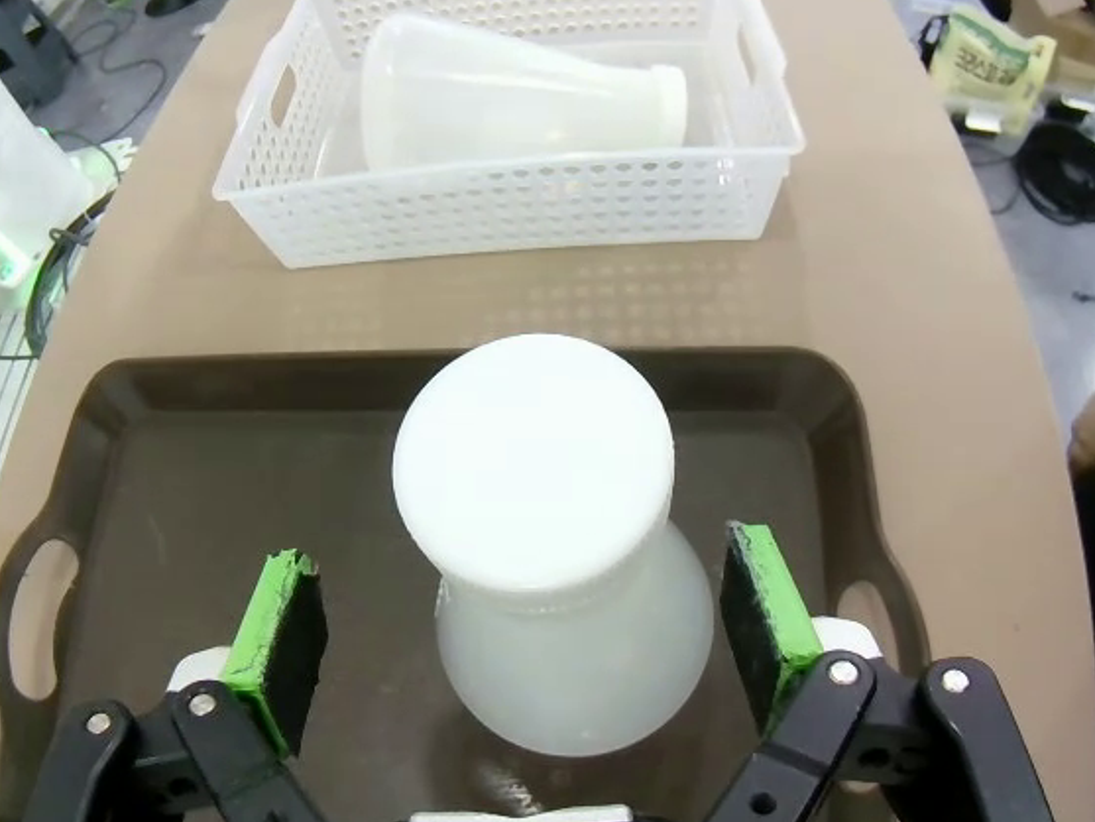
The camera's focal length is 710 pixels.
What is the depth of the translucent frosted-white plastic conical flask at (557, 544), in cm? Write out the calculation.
True size ≈ 4.0 cm
Endpoints: (441, 574), (668, 517)
Size in the image = √((668 - 441)² + (574 - 517)²) = 234 px
Depth = focal length · true size / size in the image = 710 · 4.0 / 234 = 12.1 cm
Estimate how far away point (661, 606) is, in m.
0.156
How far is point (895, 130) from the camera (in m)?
0.389
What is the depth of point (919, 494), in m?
0.281
